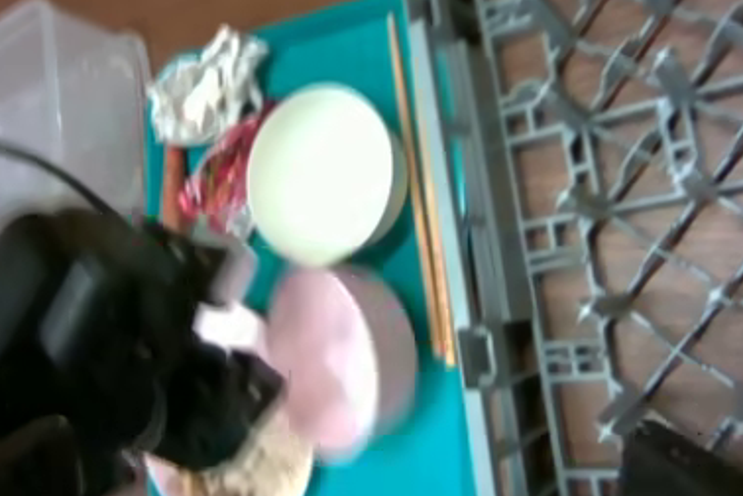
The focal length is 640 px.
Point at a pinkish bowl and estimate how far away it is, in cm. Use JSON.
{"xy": [341, 343], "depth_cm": 40.3}
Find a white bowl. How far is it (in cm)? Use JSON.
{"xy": [327, 182], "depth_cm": 42.6}
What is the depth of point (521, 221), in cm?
38.1
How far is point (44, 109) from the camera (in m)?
0.693
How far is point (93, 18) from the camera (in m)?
0.667
